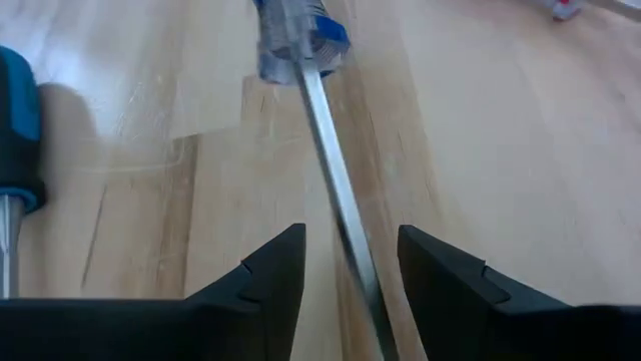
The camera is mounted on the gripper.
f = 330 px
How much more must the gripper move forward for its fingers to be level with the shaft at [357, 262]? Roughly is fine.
1cm.
